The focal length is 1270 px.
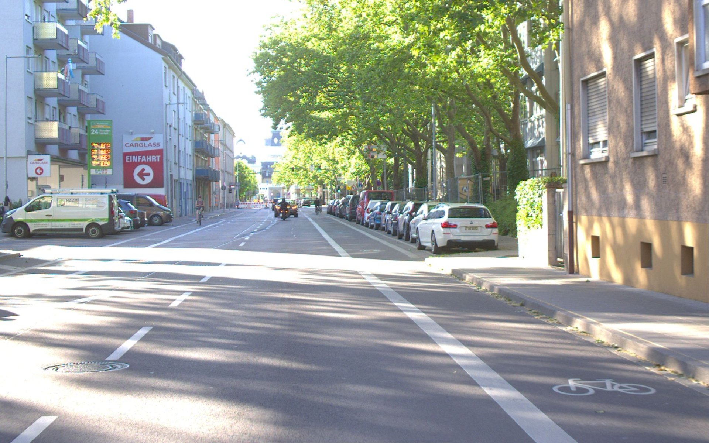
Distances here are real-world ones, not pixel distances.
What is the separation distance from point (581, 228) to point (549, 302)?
6.08 m

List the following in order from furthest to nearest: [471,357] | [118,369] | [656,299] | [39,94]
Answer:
[39,94] → [656,299] → [471,357] → [118,369]

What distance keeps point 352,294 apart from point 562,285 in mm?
3234

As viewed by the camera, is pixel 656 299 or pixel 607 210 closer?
pixel 656 299

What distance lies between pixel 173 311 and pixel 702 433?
9.41 metres

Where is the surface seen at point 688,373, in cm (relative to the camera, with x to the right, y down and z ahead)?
(284, 131, 1066)

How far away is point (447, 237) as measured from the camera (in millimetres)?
36149

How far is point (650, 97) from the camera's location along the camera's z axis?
62.1 feet

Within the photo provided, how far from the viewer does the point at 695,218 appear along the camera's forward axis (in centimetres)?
1668

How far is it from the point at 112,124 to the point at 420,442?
72.1m

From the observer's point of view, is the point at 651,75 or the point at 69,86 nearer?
the point at 651,75

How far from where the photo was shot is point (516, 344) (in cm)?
1265

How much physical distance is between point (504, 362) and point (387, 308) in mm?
5673

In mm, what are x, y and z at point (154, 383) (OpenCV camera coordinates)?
(-1587, 1325, 10172)

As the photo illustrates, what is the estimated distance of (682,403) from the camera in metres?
9.13

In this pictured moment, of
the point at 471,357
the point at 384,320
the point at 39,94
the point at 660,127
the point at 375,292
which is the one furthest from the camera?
the point at 39,94

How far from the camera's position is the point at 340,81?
7231 centimetres

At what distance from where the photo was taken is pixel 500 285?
21329mm

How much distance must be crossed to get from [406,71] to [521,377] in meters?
41.4

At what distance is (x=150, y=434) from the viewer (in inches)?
318

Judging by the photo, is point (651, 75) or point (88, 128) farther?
point (88, 128)

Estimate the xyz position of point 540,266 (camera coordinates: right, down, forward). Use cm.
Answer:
(364, 95, 2451)

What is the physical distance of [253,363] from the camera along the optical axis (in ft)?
37.1
